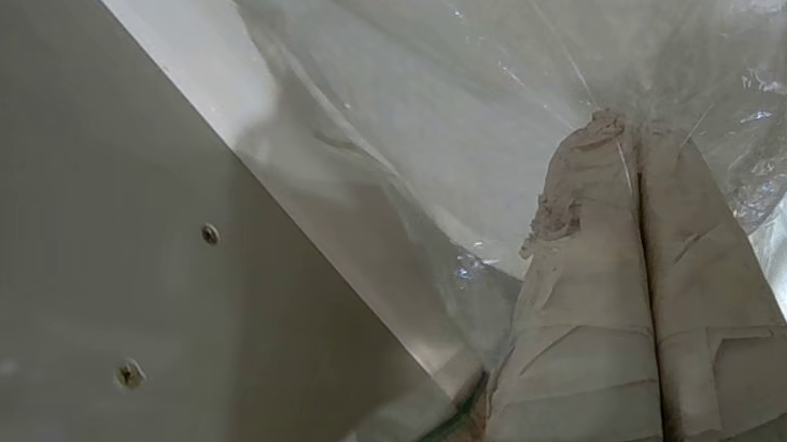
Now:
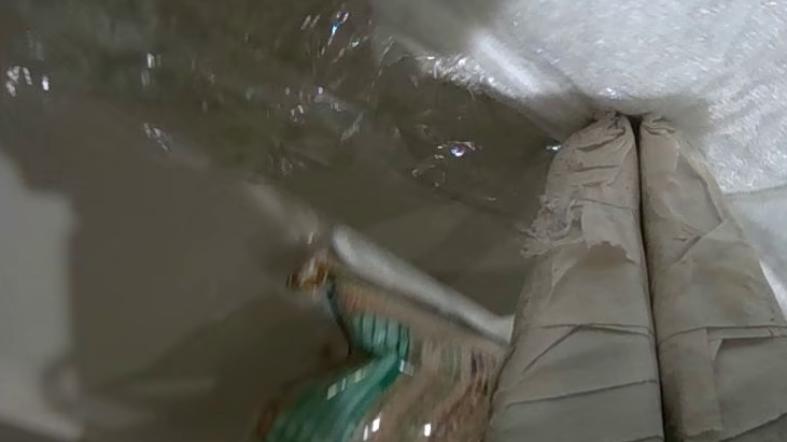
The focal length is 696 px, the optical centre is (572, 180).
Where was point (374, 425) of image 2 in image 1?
hidden
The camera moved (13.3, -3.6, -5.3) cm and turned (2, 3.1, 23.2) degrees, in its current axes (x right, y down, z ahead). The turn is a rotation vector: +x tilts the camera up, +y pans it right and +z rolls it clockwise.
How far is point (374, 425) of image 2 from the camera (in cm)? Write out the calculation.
Same point in image 1: hidden, so can't triangulate
Depth ≈ 29.6 cm
